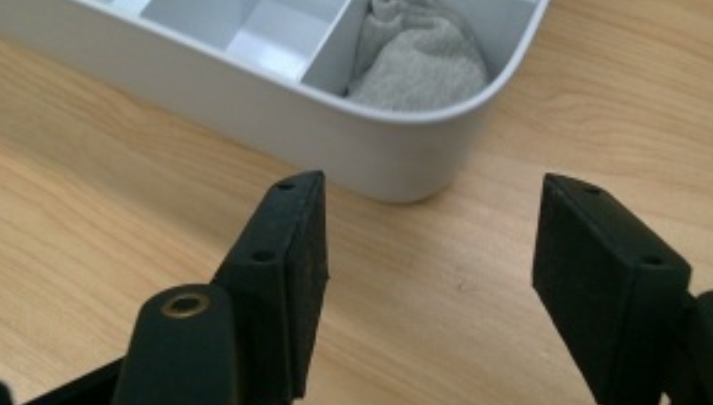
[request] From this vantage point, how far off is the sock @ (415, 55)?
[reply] 0.201 m
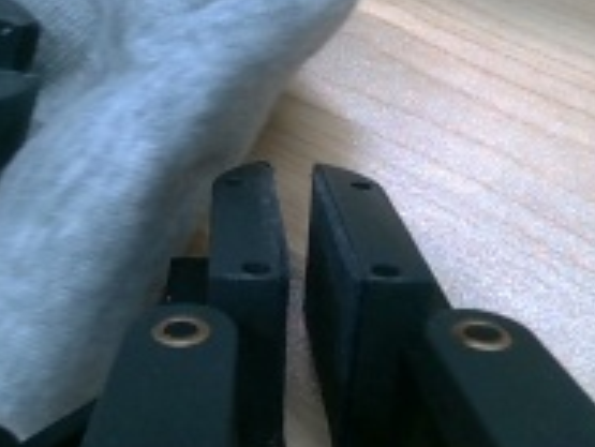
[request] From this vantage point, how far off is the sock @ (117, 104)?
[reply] 0.081 m
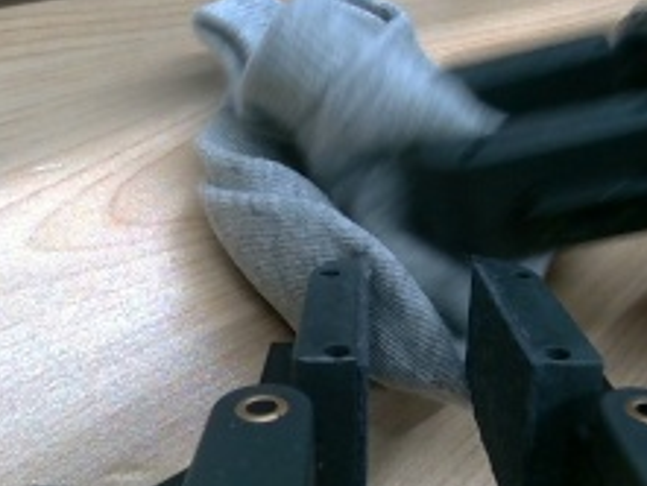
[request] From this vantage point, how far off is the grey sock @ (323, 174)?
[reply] 0.102 m
